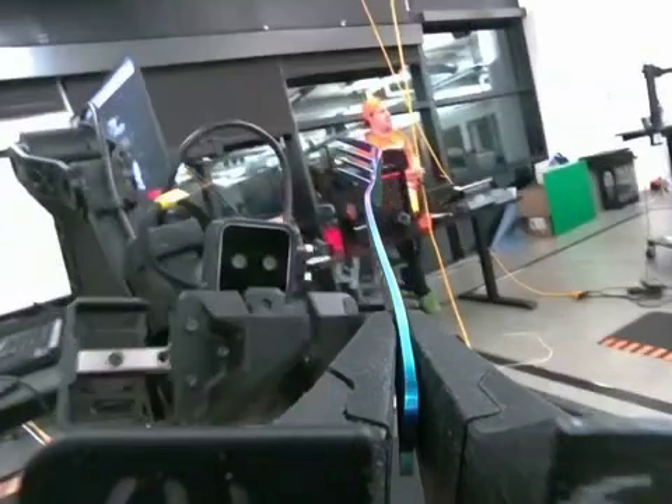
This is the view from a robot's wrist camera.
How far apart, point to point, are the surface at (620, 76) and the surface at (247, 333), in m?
5.39

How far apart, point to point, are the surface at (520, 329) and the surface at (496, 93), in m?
3.22

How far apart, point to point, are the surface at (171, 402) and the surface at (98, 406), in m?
0.03

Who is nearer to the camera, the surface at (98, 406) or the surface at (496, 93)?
surface at (98, 406)

